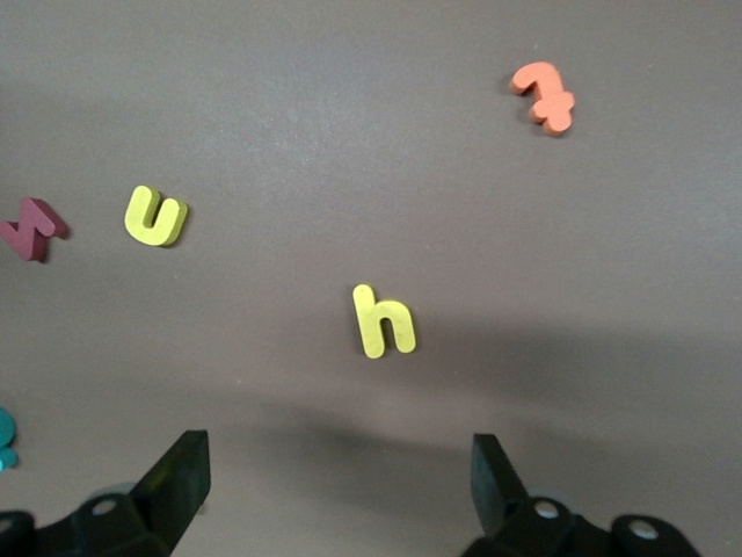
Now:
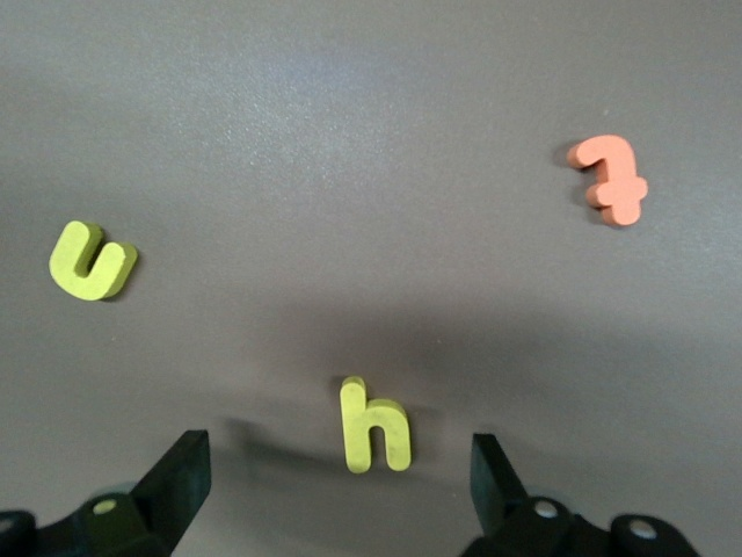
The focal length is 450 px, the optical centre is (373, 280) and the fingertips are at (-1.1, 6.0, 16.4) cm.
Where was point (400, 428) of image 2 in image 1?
[403, 317]
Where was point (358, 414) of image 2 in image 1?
[369, 309]
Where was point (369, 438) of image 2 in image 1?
[381, 328]
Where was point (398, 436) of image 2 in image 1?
[402, 324]
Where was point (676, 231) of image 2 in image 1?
[604, 131]
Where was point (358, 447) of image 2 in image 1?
[373, 337]
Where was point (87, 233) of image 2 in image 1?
[150, 195]
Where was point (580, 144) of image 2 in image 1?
[516, 73]
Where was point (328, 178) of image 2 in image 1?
[326, 129]
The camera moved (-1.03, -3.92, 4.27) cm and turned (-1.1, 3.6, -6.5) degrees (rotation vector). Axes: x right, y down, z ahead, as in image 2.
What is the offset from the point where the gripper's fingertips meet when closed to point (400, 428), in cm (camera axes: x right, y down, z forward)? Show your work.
In image 1: (403, 317)
Lens distortion: small
Corrected for the turn = (403, 317) rotated by (1.1, -3.6, 6.5) degrees = (371, 310)
Shift in y = 310 - 428 = -118 px
Pixels from centre = 310 - 280 = 30 px
Depth = (focal length * move down - pixels from centre * move ahead) / shift = (450 * (-3.92) - 30 * 4.27) / (-118) = (-1764 - 128.1) / (-118) = -1892.1 / (-118) = 16.0 cm
Right of the camera = (x - centre x) * depth / focal length = (400 - 373) * 16.0 / 450 = 1.0 cm
Down from the camera = (y - centre y) * depth / focal length = (428 - 280) * 16.0 / 450 = 5.3 cm
From the fingertips = (right, down, depth) - fingertips = (1.0, 5.3, 16.0) - (-1.1, 6.0, 16.4) = (2.1, -0.7, -0.4) cm
Between the fingers? maybe
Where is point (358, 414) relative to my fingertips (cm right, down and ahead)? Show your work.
In image 1: (369, 309)
Lens distortion: small
Corrected for the turn = (369, 309) rotated by (1.1, -3.6, 6.5) degrees = (338, 298)
Shift in y = 298 - 414 = -116 px
Pixels from centre = 298 - 280 = 18 px
Depth = (focal length * move down - pixels from centre * move ahead) / shift = (450 * (-3.92) - 18 * 4.27) / (-116) = (-1764 - 76.86) / (-116) = -1840.86 / (-116) = 15.9 cm
Right of the camera = (x - centre x) * depth / focal length = (358 - 373) * 15.9 / 450 = -0.5 cm
Down from the camera = (y - centre y) * depth / focal length = (414 - 280) * 15.9 / 450 = 4.7 cm
From the fingertips = (right, down, depth) - fingertips = (-0.5, 4.7, 15.9) - (-1.1, 6.0, 16.4) = (0.6, -1.3, -0.5) cm
Between the fingers? maybe
